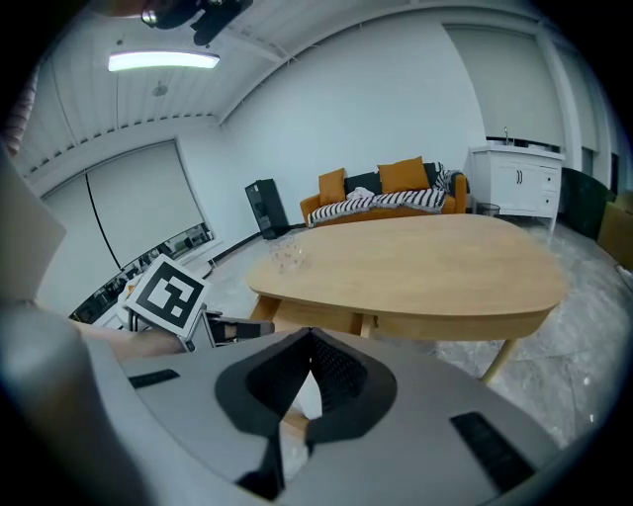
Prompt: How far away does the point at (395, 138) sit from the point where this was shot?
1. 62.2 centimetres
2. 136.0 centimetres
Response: 2.

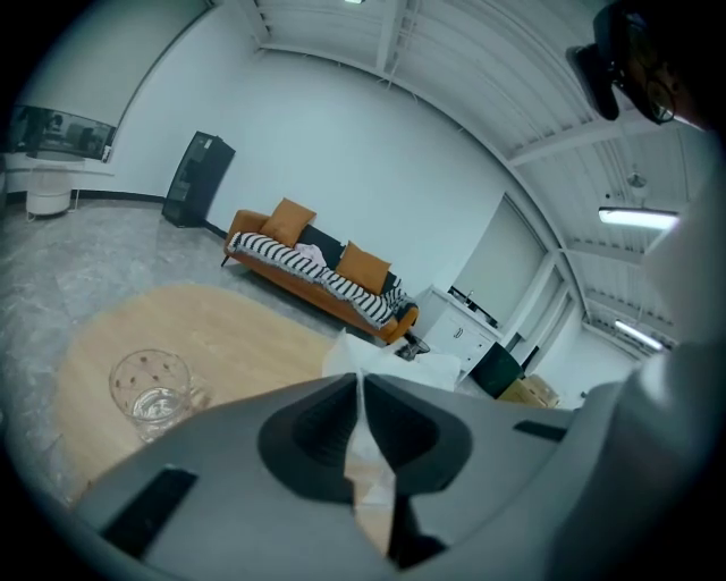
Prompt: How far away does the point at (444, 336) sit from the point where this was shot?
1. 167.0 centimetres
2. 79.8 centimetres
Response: 1.

